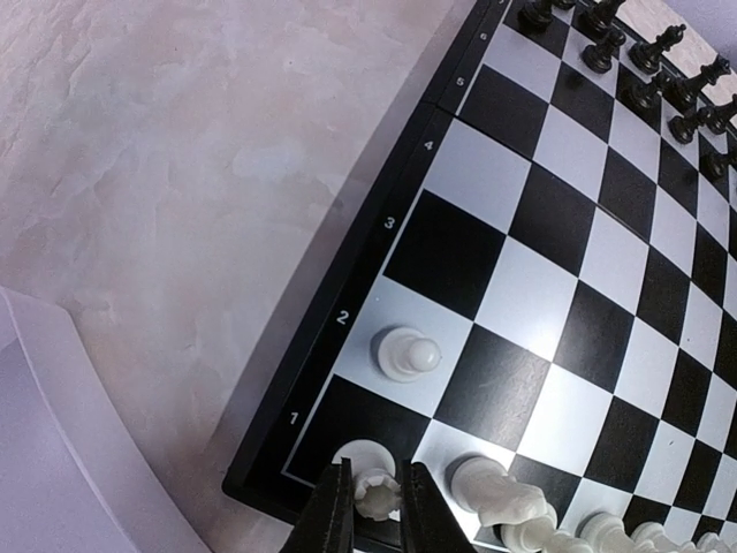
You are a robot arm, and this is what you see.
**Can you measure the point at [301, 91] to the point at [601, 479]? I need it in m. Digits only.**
0.183

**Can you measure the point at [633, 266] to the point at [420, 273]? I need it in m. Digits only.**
0.090

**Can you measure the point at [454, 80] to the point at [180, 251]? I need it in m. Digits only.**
0.115

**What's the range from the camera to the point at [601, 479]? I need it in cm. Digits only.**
11.8

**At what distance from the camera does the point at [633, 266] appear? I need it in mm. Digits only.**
136

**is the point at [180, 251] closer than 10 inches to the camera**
Yes

